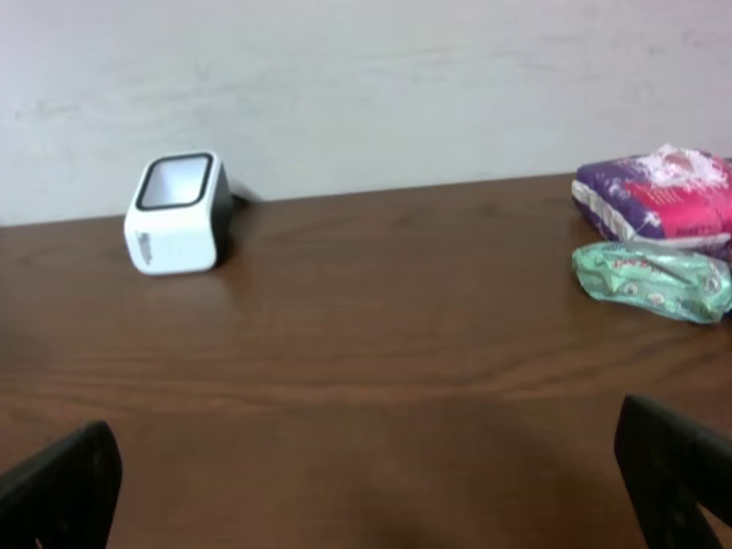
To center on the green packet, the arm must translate right.
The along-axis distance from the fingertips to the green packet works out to 24.2 cm.
